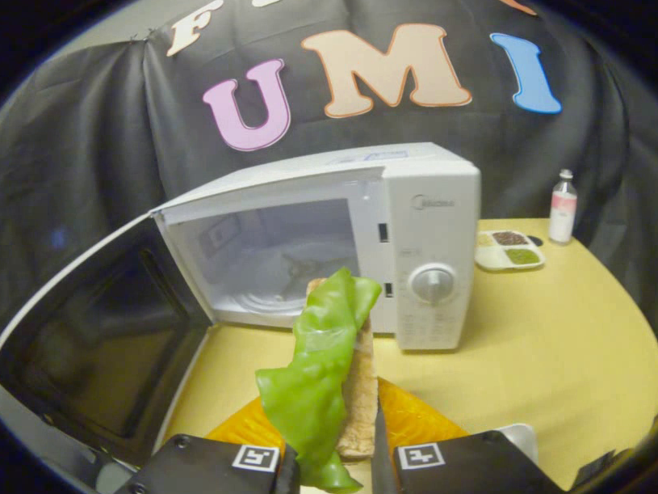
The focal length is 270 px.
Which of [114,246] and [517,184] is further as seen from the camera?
[517,184]

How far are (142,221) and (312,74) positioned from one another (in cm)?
55.3

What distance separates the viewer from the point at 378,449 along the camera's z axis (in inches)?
2.50

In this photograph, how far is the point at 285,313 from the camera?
379 mm

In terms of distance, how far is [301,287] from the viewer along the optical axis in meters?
0.426

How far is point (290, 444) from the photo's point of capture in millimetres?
63

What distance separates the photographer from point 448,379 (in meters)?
0.257

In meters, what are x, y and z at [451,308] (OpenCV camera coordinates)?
(0.139, 0.076, 0.262)

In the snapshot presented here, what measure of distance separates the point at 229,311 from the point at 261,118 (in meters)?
0.568

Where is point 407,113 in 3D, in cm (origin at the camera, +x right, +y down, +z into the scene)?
(18.5, -37.0, 53.1)

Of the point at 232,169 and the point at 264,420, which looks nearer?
the point at 264,420

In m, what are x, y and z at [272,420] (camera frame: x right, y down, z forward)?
(-0.019, 0.065, 0.067)

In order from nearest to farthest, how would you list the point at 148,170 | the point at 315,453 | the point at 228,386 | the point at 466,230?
the point at 315,453 < the point at 466,230 < the point at 228,386 < the point at 148,170

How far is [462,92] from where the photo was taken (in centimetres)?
45.5

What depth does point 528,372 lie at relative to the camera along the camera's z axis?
0.221 m

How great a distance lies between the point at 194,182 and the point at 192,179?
0.050 feet

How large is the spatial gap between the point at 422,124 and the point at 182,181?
0.775m

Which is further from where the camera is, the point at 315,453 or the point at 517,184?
the point at 517,184

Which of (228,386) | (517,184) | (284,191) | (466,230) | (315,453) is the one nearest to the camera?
(315,453)

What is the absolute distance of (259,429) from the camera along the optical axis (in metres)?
0.076

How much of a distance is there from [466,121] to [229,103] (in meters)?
0.634

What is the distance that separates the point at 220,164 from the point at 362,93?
0.472m

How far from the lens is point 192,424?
0.234 meters
